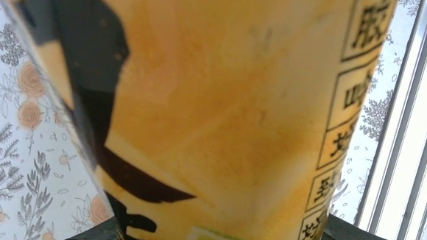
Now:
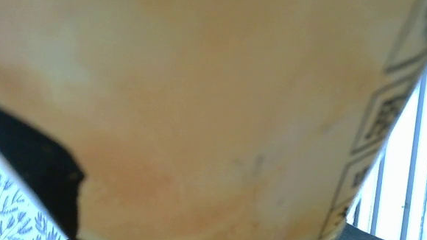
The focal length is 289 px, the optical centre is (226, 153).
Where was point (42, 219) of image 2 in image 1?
[35, 178]
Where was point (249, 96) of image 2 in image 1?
out of view
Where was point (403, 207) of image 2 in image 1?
[403, 216]
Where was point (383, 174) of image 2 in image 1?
[390, 181]
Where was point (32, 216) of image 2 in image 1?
[24, 173]
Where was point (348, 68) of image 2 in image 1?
out of view
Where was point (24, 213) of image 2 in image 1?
[17, 168]
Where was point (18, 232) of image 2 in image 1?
[8, 187]
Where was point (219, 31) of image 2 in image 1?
out of view
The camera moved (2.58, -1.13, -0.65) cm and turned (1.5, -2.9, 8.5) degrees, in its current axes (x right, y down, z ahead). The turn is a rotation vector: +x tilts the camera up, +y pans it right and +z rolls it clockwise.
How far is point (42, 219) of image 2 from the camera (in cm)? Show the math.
Same point in image 1: (35, 178)
Lens distortion: small
Without the rotation = (35, 178) rotated by (-1.5, 2.9, -8.5) degrees = (61, 211)
Disparity in x = 61 − 42 = 19 px
Pixels from centre = 61 − 226 = -165 px
Depth = (focal length × move right − pixels from centre × move ahead) / disparity = (289 × 2.58 − (-165) × (-0.65)) / 19 = (745.62 − 107.25) / 19 = 638.37 / 19 = 33.6 cm
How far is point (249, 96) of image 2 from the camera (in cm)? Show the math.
Same point in image 1: out of view, so can't triangulate
Depth ≈ 4.2 cm
